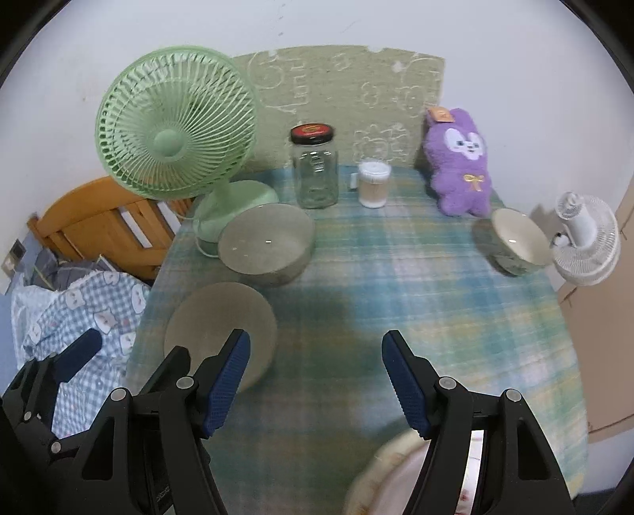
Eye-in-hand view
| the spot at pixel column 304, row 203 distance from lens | 42.7 centimetres |
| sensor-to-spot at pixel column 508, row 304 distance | 28.3 centimetres |
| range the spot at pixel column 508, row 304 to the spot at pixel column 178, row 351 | 40.5 centimetres |
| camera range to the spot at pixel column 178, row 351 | 11.8 centimetres |
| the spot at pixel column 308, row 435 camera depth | 21.5 centimetres |
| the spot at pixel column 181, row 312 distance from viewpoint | 23.8 centimetres |
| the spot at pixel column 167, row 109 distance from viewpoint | 18.3 centimetres |
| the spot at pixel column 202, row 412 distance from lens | 6.4 centimetres |
